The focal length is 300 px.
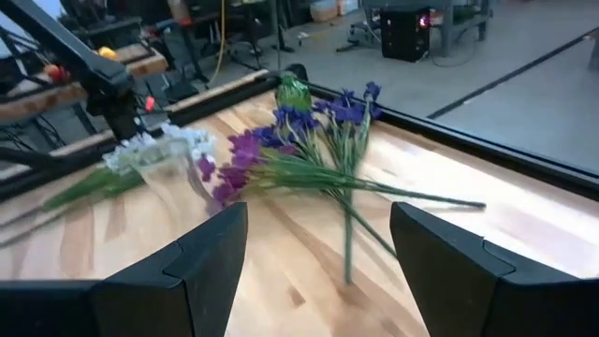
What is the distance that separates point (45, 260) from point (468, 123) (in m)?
2.173

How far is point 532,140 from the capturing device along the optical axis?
168.1 centimetres

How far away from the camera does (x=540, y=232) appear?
0.270 meters

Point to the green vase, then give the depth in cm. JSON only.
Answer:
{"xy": [292, 93], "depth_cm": 55.3}

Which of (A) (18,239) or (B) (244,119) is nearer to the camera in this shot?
(A) (18,239)

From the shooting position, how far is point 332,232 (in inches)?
12.65

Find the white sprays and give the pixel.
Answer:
[195,138]

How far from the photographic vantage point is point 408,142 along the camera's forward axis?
0.428 metres

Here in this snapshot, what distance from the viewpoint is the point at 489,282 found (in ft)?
0.204

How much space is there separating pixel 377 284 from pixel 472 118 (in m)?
2.088

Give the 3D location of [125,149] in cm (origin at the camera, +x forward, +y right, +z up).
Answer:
(47.9, -27.1, 2.5)

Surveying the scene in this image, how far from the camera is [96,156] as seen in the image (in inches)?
23.74

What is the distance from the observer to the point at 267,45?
12.370 feet

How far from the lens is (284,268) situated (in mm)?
297

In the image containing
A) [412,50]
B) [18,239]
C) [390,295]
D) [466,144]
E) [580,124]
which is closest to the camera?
[390,295]

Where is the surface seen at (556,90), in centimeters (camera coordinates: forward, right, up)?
(204.5, 177.0, 50.9)

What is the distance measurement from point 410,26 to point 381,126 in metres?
2.919

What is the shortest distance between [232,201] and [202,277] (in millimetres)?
344

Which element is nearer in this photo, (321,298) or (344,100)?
(321,298)
